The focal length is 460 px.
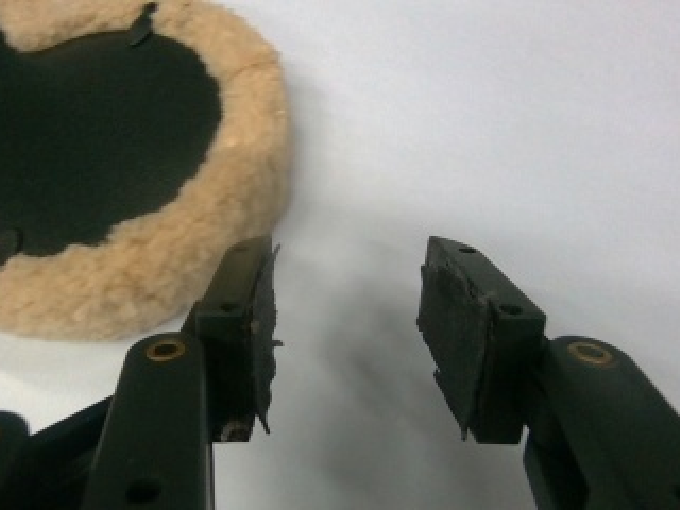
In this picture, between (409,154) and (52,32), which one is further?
(52,32)

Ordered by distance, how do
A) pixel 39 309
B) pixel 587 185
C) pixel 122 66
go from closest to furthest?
1. pixel 39 309
2. pixel 587 185
3. pixel 122 66

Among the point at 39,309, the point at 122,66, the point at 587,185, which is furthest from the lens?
the point at 122,66

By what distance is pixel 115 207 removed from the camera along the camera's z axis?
0.16 m

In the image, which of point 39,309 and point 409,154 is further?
point 409,154

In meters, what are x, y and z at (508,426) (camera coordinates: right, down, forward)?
(0.028, 0.029, 0.080)

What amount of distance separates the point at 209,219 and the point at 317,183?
1.66 inches

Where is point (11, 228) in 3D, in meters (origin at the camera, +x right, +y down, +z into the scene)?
(-0.122, -0.010, 0.161)

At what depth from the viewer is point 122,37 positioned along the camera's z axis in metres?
0.21

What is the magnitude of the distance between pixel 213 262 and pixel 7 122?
0.396 feet

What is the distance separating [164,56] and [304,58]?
0.06 metres

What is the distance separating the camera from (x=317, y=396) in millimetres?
136

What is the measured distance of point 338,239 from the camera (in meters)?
0.16

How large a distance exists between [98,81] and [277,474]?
178mm

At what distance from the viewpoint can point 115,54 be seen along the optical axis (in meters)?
0.20

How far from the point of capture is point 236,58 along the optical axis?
19.5 centimetres

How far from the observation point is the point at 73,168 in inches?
6.83

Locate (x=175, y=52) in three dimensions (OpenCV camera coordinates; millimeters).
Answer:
(-74, -91, 202)

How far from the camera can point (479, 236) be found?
160mm

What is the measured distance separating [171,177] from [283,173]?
0.04 m

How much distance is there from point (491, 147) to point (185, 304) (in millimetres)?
126

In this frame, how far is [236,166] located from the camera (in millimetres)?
169

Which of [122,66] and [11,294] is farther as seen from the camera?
[122,66]
